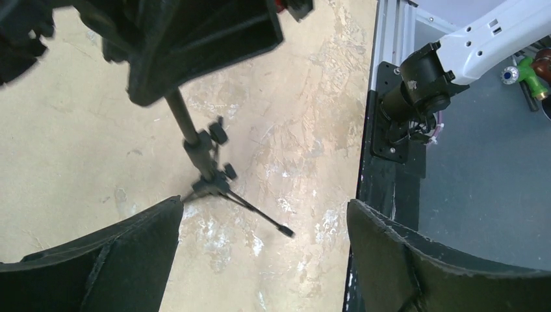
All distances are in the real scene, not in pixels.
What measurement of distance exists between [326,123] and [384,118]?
0.364 ft

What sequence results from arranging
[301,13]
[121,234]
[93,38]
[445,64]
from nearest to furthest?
[121,234] < [301,13] < [445,64] < [93,38]

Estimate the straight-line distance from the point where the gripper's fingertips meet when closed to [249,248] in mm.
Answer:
256

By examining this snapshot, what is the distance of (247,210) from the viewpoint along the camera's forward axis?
396mm

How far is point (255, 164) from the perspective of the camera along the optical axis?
419mm

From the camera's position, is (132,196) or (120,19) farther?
(132,196)

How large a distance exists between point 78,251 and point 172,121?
0.35m

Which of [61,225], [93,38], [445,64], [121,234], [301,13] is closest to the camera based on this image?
[121,234]

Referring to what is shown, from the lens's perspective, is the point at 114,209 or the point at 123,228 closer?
the point at 123,228

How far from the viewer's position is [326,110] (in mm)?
485

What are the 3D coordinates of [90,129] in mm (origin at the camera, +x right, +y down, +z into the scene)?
(-252, -39, 368)

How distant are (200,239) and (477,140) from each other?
1.837 feet

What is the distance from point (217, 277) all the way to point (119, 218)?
14.4cm

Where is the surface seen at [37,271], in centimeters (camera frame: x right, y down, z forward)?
(-5.0, 2.3, 5.7)

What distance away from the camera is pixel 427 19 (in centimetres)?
62.6

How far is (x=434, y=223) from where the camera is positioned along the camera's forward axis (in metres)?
0.47

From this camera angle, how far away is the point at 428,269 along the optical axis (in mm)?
68

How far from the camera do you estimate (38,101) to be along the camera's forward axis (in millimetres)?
359

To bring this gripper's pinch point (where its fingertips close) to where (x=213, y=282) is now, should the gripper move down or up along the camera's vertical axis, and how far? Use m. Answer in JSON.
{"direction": "down", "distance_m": 0.135}

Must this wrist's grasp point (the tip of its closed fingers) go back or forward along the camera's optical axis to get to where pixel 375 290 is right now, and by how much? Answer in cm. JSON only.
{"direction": "back", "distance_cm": 4.5}

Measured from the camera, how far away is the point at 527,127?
0.61 meters

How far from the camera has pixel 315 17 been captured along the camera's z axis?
54.3 cm

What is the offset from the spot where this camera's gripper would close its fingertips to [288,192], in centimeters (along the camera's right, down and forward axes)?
(2.1, 2.6, 27.3)

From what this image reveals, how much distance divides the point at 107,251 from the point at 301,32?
1.709ft

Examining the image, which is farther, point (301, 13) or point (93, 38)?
point (93, 38)

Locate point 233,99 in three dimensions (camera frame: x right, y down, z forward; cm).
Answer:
(-7.3, -9.2, 44.0)

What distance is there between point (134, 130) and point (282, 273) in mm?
284
